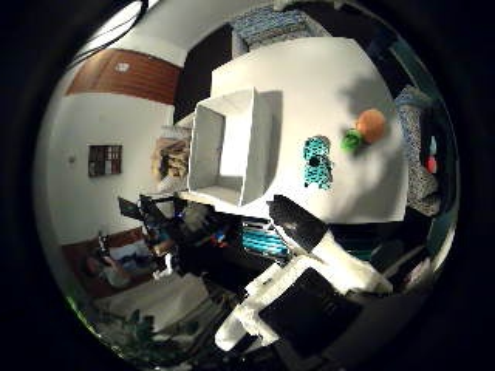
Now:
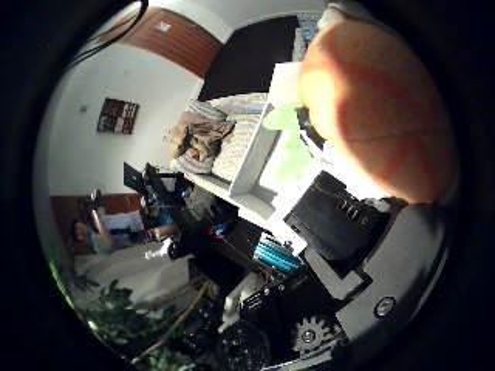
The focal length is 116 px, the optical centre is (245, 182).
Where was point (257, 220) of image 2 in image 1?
[231, 208]
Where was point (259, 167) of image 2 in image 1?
[216, 157]
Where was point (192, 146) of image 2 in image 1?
[171, 165]
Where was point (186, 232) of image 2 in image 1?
[184, 245]
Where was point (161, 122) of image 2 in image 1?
[146, 155]
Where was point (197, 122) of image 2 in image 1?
[170, 144]
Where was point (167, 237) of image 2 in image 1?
[167, 252]
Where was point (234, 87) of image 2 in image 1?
hidden
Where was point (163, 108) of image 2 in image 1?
[144, 142]
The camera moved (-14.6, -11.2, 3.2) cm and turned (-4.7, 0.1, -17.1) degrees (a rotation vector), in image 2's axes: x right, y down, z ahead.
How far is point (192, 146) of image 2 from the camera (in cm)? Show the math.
Same point in image 1: (171, 165)
Lens distortion: too large to triangulate
Depth by eye ≈ 88.5 cm
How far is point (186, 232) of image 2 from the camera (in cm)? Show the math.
Same point in image 1: (184, 245)
Lens distortion: too large to triangulate
Depth by eye ≈ 72.2 cm
